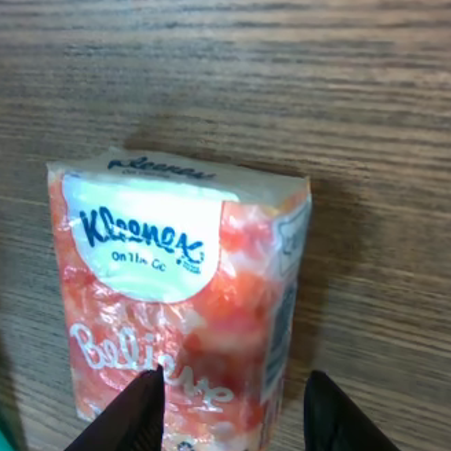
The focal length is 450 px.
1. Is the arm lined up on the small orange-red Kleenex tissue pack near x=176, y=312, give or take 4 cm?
Yes.
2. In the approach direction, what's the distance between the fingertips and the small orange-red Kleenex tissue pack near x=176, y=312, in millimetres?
7 mm.
